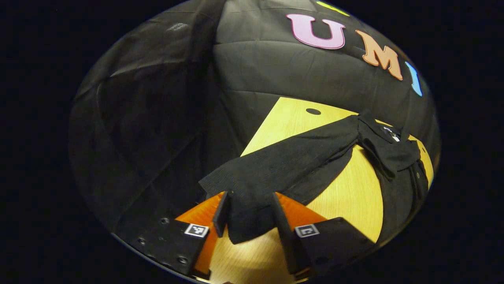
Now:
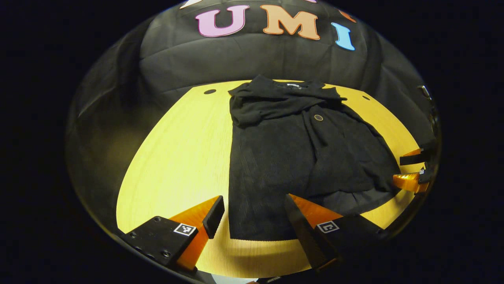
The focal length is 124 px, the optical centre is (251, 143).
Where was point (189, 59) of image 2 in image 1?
[281, 62]
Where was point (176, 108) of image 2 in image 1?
[279, 120]
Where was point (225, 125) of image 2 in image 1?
[369, 175]
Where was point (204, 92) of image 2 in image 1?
[306, 110]
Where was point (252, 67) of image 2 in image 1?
[347, 95]
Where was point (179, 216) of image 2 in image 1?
on the gripper
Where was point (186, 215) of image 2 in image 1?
on the gripper
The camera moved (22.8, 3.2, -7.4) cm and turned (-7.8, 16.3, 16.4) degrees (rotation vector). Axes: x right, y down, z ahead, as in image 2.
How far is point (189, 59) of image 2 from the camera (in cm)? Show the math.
Match in image 1: (281, 62)
Lens distortion: too large to triangulate
Depth ≈ 47.7 cm
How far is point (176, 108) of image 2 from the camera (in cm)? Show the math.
Match in image 1: (279, 120)
Lens distortion: too large to triangulate
Depth ≈ 37.2 cm
